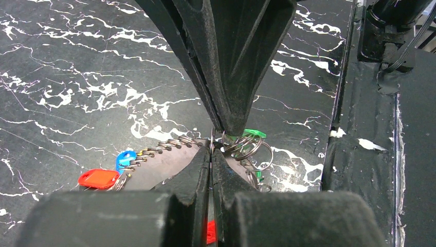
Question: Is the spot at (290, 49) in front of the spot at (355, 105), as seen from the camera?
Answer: no

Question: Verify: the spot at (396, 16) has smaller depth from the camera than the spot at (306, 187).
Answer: no

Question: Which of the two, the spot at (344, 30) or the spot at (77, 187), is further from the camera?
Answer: the spot at (344, 30)

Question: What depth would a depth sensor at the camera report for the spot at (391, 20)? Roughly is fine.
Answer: 0.32 m

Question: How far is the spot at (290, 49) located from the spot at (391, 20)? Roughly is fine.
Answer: 0.16 m

